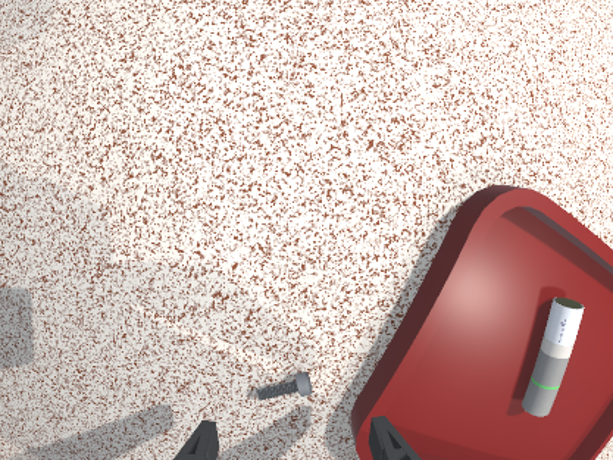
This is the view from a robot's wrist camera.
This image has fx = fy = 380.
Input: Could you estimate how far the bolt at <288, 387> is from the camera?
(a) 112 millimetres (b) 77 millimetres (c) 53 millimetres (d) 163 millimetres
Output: (d)
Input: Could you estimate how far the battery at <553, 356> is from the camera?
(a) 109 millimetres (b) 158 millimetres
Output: (b)
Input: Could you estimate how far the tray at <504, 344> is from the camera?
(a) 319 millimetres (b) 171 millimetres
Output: (b)
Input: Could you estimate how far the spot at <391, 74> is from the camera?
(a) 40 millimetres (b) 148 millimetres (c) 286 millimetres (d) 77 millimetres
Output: (b)
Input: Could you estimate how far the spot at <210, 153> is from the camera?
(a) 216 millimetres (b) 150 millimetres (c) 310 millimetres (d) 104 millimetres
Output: (b)
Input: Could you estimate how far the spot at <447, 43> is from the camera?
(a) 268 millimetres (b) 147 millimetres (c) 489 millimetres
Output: (b)
